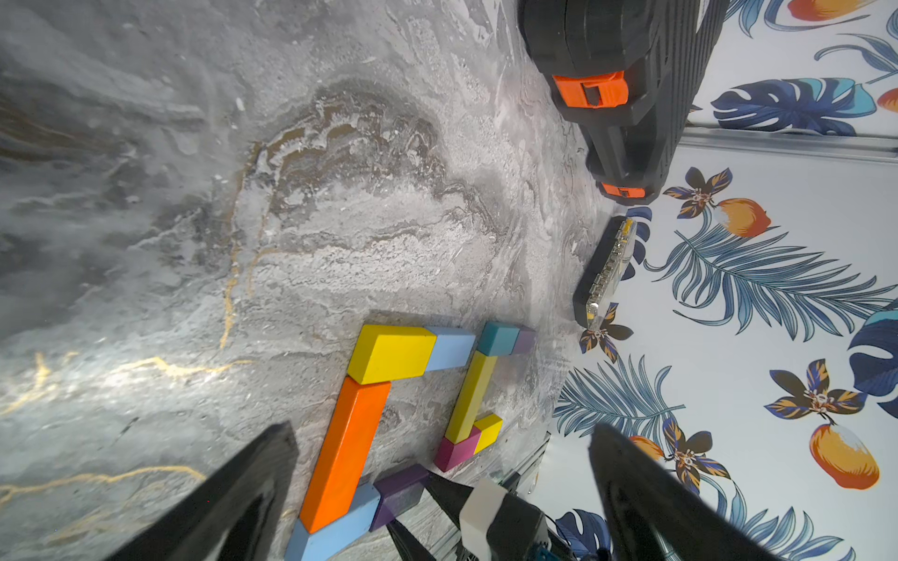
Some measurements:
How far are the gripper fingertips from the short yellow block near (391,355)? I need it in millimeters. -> 104 mm
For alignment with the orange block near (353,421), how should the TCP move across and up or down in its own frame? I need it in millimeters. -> left by 53 mm, down by 74 mm
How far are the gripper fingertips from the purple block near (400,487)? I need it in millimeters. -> 207 mm
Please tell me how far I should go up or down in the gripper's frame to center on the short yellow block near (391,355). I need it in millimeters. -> down by 46 mm
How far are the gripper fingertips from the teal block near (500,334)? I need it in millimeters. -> 230 mm
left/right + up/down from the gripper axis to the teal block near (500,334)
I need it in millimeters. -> right by 59 mm, down by 112 mm
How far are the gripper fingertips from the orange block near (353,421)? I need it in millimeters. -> 112 mm
